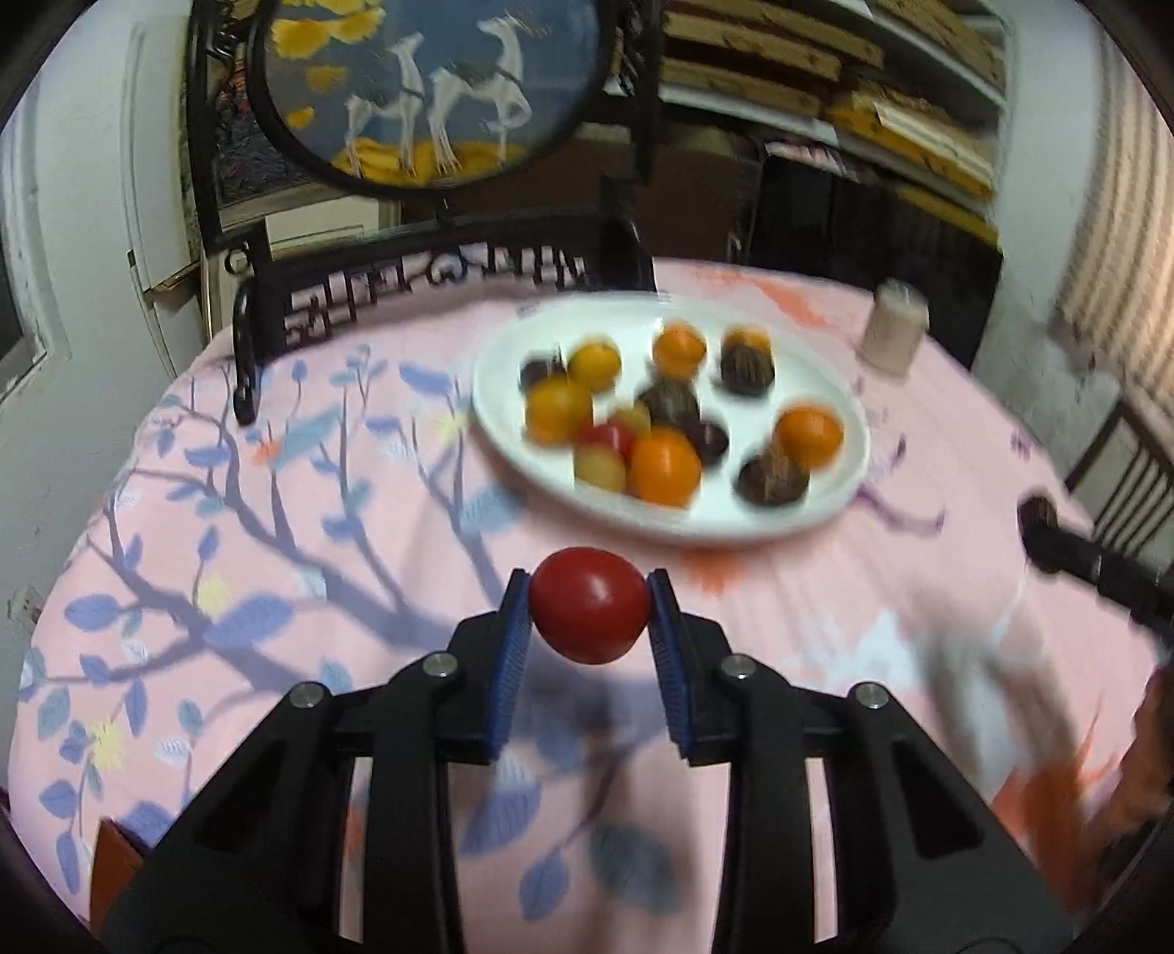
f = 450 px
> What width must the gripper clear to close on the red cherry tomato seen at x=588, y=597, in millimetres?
31 millimetres.
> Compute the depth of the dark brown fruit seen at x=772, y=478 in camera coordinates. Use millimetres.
218 millimetres.
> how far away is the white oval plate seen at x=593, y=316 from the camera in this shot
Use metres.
0.351 metres.
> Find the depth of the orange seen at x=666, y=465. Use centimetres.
20.5 centimetres.
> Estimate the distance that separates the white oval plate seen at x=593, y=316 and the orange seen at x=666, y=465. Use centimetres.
19.1 centimetres.
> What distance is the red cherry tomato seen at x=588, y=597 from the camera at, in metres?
0.104 metres.
